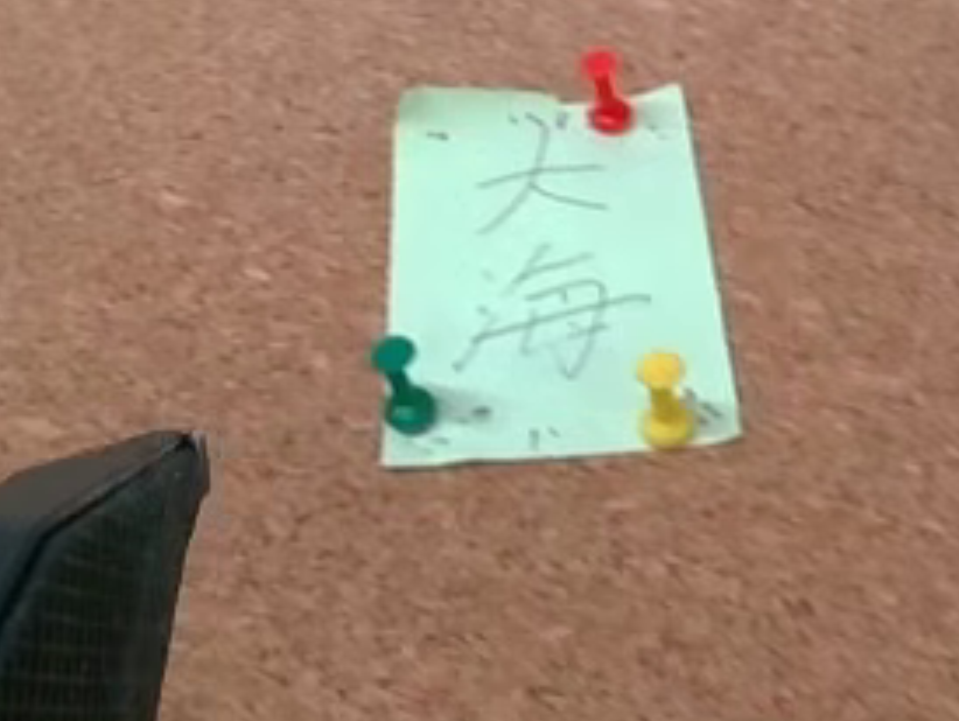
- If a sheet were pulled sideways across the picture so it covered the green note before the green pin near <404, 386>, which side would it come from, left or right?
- Right
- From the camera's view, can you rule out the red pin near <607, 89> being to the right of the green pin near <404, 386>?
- No
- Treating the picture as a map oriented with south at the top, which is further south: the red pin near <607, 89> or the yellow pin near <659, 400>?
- The red pin
